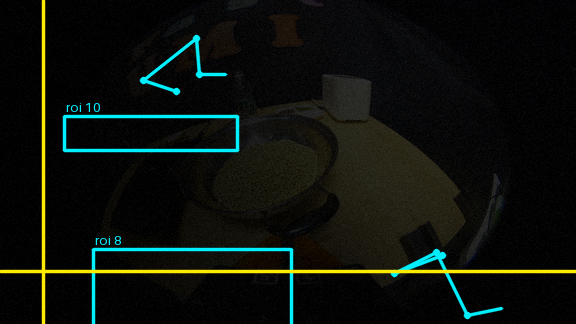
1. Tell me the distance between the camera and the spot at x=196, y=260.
~12.5 centimeters
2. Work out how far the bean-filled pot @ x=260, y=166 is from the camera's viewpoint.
~25.1 centimeters
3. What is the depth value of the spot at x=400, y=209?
~16.1 centimeters
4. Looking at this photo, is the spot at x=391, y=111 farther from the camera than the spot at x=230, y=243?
yes
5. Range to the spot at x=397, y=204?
~16.9 centimeters
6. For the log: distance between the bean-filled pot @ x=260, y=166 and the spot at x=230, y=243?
~15.0 centimeters
